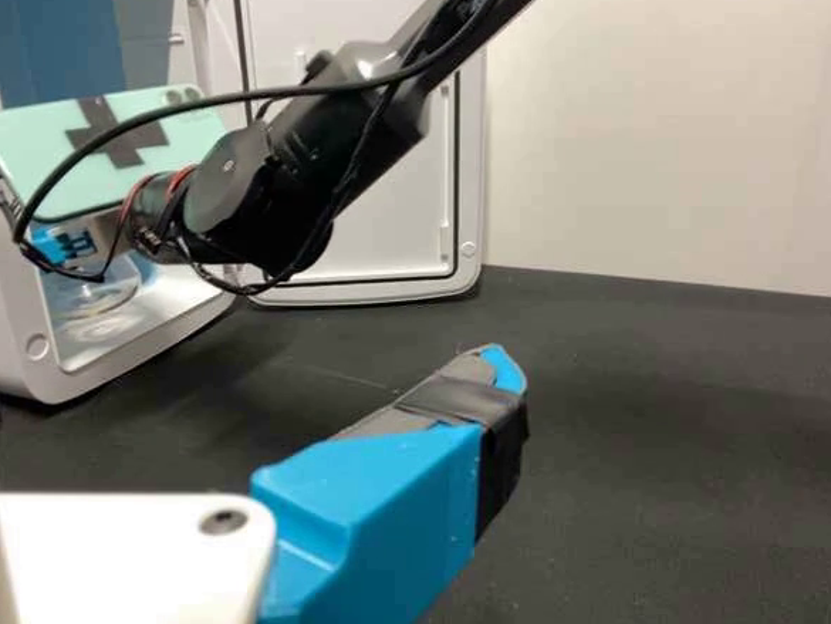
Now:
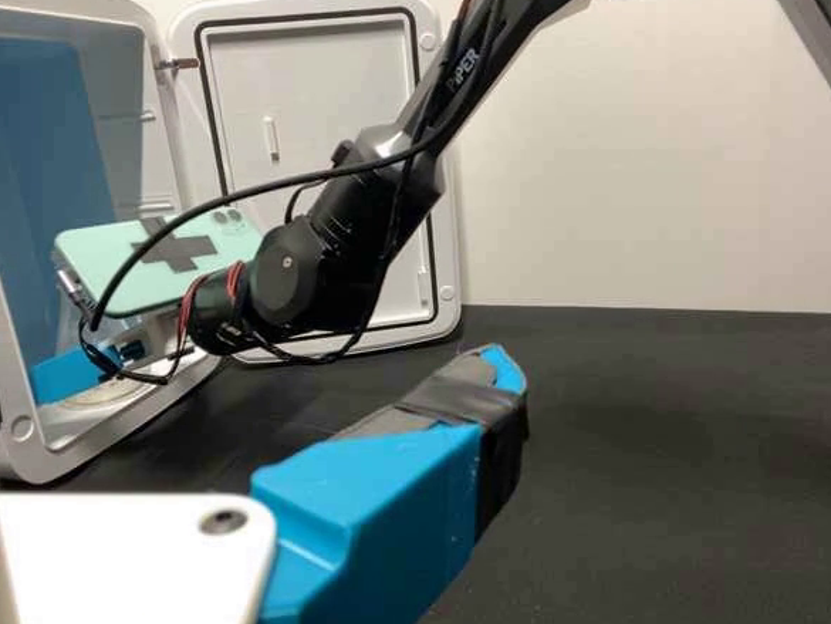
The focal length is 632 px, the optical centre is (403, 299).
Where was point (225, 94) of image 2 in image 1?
[257, 22]
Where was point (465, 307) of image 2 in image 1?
[485, 267]
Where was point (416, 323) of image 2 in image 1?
[435, 277]
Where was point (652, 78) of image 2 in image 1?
[703, 41]
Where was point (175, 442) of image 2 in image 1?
[187, 376]
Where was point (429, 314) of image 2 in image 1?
[448, 270]
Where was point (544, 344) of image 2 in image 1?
[563, 309]
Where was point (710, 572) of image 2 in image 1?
[723, 546]
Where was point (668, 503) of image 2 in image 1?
[683, 476]
